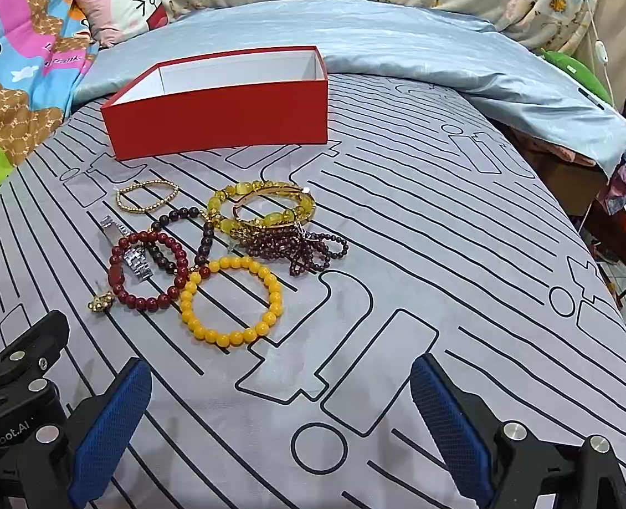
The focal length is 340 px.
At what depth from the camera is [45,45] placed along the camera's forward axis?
492 mm

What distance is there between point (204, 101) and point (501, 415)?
328 mm

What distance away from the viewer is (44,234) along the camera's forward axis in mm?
243

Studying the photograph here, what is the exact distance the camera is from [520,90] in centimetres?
47.4

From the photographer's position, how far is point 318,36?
598 millimetres

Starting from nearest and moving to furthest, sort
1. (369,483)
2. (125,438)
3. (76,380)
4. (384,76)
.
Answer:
(125,438) < (369,483) < (76,380) < (384,76)

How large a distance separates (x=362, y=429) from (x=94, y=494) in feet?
0.391

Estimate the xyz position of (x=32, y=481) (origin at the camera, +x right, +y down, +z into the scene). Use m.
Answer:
(-0.058, 0.048, 0.041)

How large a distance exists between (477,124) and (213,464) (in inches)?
17.60

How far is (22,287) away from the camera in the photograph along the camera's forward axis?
20.0 centimetres

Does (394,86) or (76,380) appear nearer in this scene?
(76,380)

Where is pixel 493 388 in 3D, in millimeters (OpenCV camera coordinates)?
(98, 70, 155)

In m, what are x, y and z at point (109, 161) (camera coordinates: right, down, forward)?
(-0.224, -0.107, 0.324)

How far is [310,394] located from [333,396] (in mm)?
11

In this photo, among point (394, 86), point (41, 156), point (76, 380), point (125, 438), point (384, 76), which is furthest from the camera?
point (384, 76)

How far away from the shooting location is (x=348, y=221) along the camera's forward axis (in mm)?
246

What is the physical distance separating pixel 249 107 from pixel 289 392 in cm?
24.7

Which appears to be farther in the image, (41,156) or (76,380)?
(41,156)

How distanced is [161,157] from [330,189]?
0.181 meters

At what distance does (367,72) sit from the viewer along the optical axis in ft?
1.615

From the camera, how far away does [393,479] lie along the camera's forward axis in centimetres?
12.6

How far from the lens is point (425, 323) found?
0.610 feet
